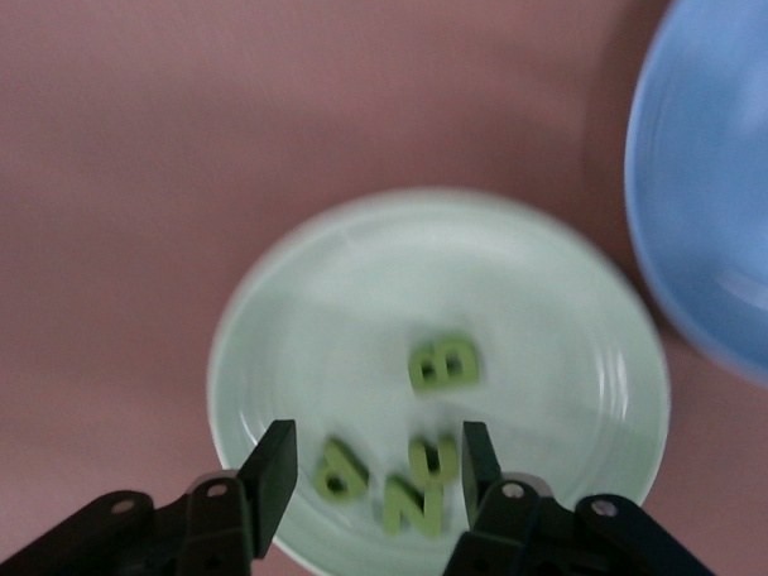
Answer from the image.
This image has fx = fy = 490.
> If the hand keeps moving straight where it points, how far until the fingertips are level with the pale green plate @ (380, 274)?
About 5.9 centimeters
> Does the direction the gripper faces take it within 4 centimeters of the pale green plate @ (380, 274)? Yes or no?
No
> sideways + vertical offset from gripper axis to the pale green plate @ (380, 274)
0.2 centimeters to the left, 5.9 centimeters up
